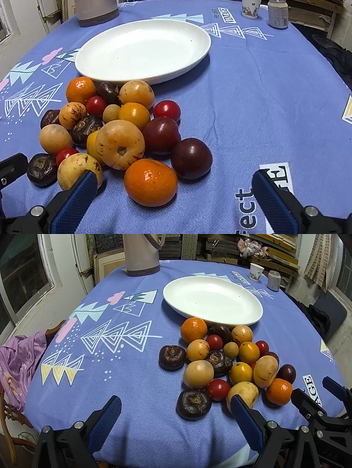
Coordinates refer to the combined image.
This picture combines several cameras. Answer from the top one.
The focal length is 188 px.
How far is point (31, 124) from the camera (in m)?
0.248
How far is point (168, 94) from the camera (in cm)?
27.3
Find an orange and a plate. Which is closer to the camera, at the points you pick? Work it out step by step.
Orange: at (150, 183), depth ≈ 14.3 cm
Plate: at (143, 53), depth ≈ 35.3 cm
Depths: 14.3 < 35.3
Closer to the camera: orange
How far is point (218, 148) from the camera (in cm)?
20.6
